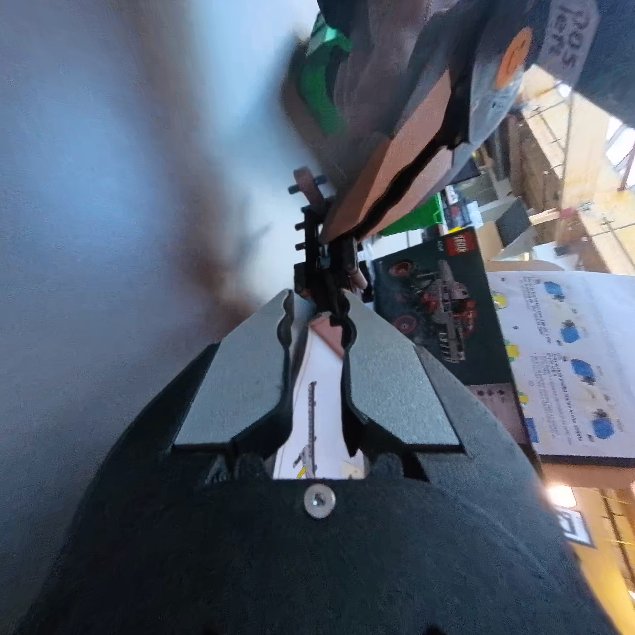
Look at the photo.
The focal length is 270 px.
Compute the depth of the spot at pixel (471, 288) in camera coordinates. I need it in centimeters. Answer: The depth is 31.8 centimeters.
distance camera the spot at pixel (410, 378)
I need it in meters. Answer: Close to 0.082 meters.
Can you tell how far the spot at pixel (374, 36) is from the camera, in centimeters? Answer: Looks like 15.4 centimeters.
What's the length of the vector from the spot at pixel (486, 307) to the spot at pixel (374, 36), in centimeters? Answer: ~26.4 centimeters
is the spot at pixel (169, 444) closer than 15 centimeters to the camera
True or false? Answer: true
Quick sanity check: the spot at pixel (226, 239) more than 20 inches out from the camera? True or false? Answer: false
